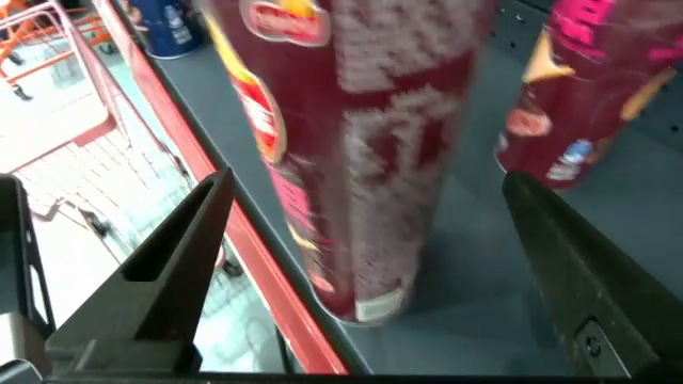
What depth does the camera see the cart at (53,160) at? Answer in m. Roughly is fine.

0.64

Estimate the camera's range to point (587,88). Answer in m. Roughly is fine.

0.19

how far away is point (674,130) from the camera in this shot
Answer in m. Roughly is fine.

0.26

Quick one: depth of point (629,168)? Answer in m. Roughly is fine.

0.26

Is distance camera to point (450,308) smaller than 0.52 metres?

Yep

